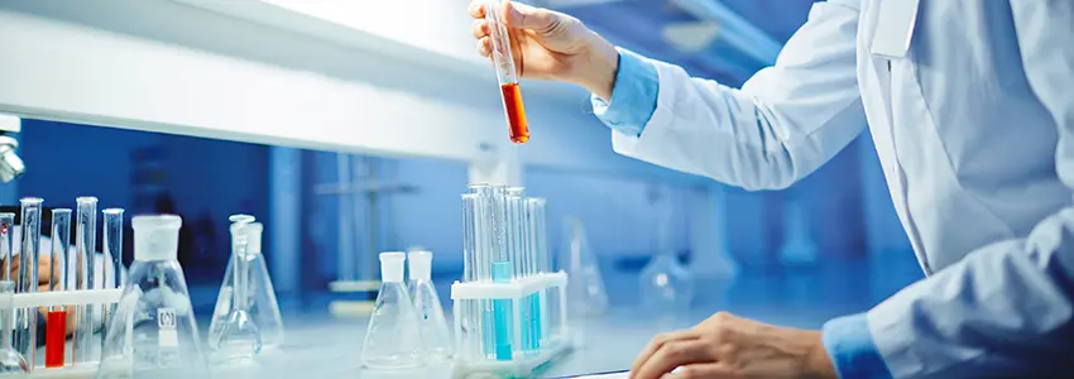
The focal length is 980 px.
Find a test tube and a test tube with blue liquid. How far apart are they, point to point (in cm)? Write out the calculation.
Test tube: pixel (29, 276), depth ~ 78.8 cm
Test tube with blue liquid: pixel (492, 267), depth ~ 82.9 cm
Gap across the image ~ 36.8 cm
Depth gap = 82.9 - 78.8 = 4.1 cm
Distance = sqrt(gap across the image**2 + depth gap**2) = sqrt(36.8**2 + 4.1**2) = 37.0 cm
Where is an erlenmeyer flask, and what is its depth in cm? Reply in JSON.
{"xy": [236, 317], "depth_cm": 95.6}
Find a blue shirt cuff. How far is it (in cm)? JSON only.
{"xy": [629, 95], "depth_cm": 93.7}
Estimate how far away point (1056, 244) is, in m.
0.599
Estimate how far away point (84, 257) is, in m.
0.801
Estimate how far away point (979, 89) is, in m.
0.709
